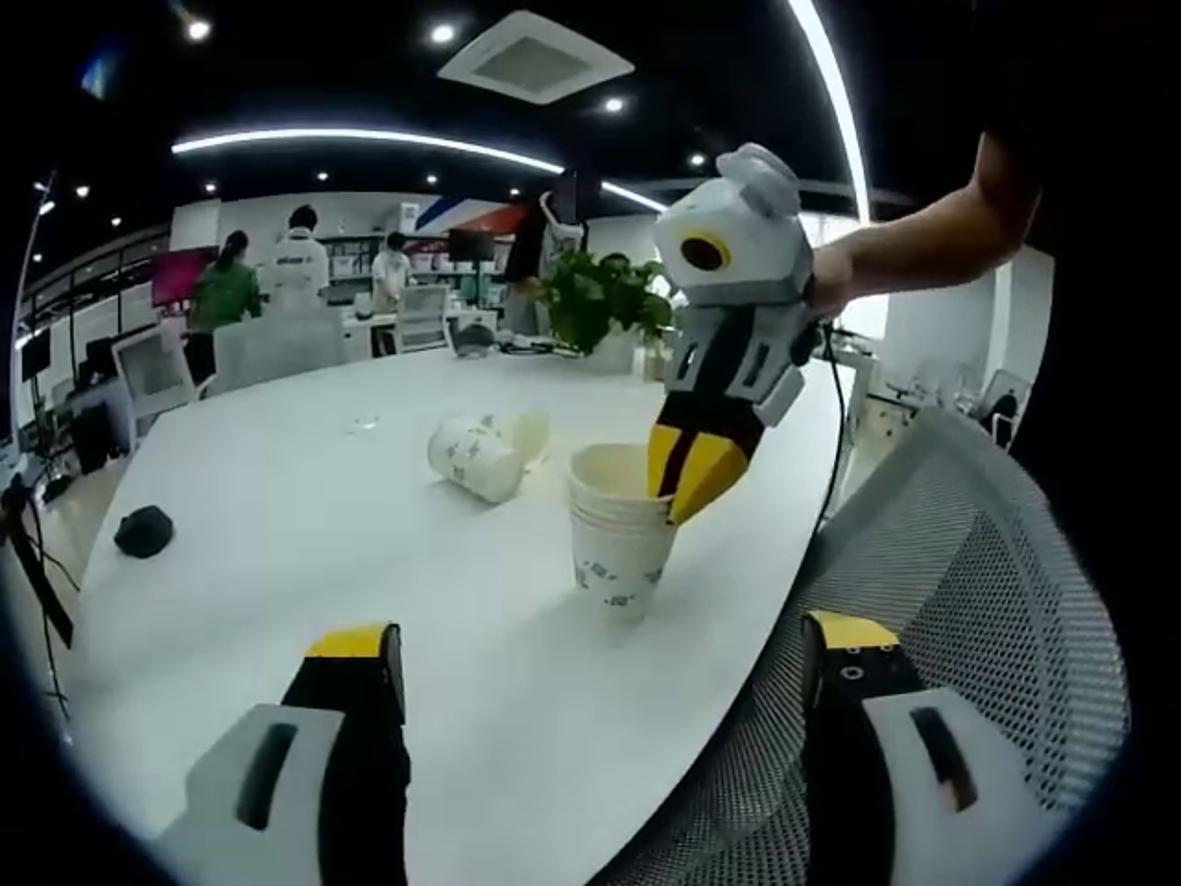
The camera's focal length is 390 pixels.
Of the two, the plant and the white paper cup at (469,453), which one is farther back?
The plant.

Width across the white paper cup at (469,453), please. [m] Roughly is fine.
0.06 m.

How far is it from the plant at (593,296) over to the white paper cup at (469,453)? [m] Roughly is fine.
0.57 m.

